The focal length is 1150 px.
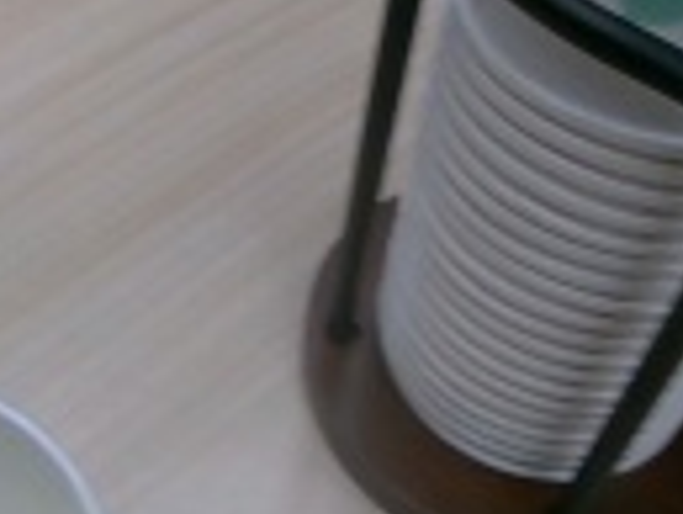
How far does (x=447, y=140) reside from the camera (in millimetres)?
204

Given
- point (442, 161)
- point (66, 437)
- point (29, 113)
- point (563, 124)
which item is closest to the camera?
point (563, 124)

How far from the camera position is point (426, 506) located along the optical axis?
24.2 centimetres

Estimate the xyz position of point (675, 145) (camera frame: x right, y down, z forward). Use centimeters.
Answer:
(4.9, -1.6, 17.3)

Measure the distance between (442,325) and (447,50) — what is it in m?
0.060

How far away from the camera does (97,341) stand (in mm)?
266

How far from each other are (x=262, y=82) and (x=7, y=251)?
94 mm

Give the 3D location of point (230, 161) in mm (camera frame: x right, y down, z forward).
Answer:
(-31, -26, 311)

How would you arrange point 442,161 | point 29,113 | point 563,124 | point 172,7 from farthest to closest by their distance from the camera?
point 172,7
point 29,113
point 442,161
point 563,124

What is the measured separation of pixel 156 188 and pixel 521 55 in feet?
0.473

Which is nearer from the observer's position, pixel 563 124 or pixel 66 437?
pixel 563 124

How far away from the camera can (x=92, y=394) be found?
25.7 centimetres

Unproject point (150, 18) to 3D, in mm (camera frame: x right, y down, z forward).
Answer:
(-58, -72, 343)

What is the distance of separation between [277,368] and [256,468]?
27 millimetres

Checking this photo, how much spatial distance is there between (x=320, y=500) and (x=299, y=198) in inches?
3.48

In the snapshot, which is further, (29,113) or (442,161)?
(29,113)

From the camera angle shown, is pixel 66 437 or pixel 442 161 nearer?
pixel 442 161

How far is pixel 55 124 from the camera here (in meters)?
0.309

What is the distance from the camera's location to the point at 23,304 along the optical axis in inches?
10.61

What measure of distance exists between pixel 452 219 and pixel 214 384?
81 millimetres

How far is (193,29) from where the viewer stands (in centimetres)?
34.4

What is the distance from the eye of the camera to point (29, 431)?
0.160 m

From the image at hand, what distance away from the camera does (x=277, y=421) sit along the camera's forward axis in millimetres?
261
